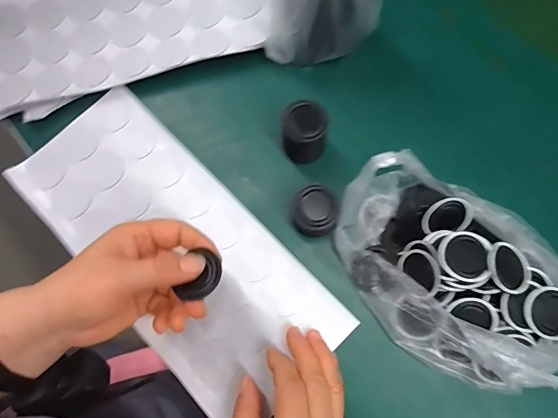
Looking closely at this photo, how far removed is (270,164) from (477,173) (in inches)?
9.19

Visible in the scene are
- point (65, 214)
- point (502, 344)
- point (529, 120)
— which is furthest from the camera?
point (529, 120)

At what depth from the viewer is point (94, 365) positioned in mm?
297

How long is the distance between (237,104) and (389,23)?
0.175 meters

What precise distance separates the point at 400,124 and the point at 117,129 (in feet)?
0.993

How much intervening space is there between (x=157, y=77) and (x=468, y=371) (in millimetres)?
382

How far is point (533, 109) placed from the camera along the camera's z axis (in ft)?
1.336

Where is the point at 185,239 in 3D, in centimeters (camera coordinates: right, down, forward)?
(-7.0, 2.3, 29.5)

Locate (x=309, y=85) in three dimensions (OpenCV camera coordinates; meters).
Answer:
(0.030, -0.123, 0.390)

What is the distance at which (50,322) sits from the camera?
25.1 centimetres

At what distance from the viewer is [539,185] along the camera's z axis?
0.402m

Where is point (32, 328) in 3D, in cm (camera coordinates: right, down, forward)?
(-15.8, 7.7, 25.1)

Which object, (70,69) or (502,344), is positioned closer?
(502,344)

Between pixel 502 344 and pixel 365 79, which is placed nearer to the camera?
pixel 502 344

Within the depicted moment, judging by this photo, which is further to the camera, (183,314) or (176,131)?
(176,131)

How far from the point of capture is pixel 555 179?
39.4cm

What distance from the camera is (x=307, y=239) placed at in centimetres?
35.6

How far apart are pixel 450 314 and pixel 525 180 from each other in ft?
0.650

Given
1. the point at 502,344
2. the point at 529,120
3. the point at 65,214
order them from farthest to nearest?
the point at 529,120 > the point at 65,214 > the point at 502,344

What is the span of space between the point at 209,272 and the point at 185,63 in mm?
225

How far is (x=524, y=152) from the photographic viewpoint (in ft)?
1.345

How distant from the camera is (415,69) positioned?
0.417m

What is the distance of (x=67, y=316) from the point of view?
251 millimetres
